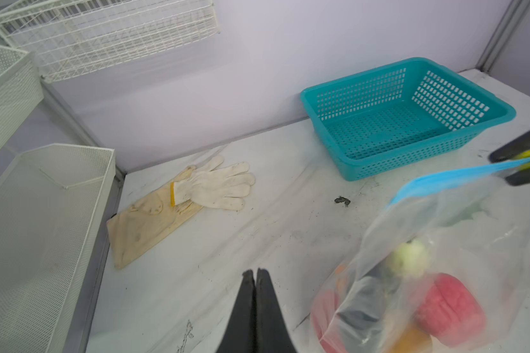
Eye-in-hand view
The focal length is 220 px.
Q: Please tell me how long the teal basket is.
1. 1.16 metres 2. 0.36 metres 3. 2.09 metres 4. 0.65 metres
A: 2
